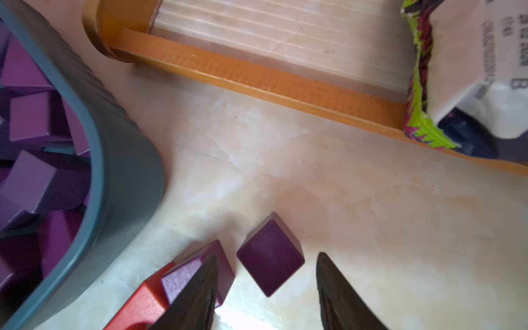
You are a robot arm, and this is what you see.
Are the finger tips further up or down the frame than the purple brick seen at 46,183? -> down
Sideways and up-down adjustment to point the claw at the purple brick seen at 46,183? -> left by 13.9 centimetres / up by 2.3 centimetres
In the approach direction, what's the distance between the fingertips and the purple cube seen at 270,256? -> 0.9 centimetres
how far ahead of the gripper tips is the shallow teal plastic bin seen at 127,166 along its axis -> 2.1 centimetres
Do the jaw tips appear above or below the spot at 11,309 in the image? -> above
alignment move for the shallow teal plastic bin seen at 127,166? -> left by 7.2 centimetres / up by 4.2 centimetres
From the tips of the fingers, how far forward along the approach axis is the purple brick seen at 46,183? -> 3.4 centimetres
